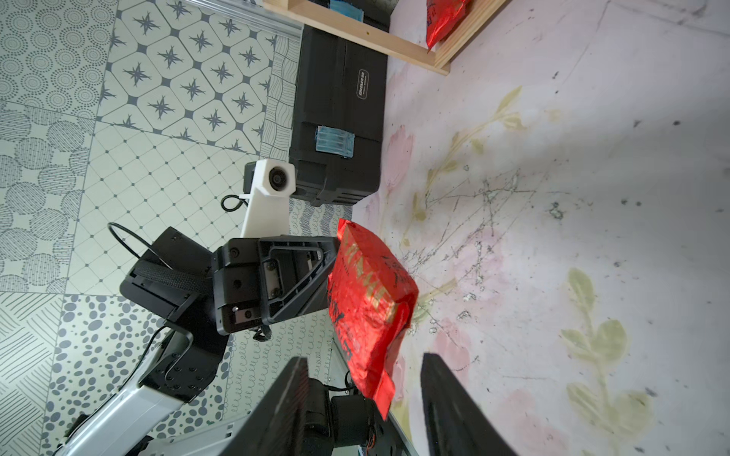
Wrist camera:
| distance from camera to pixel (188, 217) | 60.8 centimeters |
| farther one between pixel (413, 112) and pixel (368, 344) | pixel (413, 112) |
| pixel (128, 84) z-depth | 57.4 centimeters |
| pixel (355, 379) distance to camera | 12.8 centimeters |
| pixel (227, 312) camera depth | 19.7 centimeters |
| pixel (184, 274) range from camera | 24.1 centimeters |
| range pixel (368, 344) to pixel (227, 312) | 13.1 centimeters |
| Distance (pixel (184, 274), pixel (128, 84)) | 59.4 centimeters |
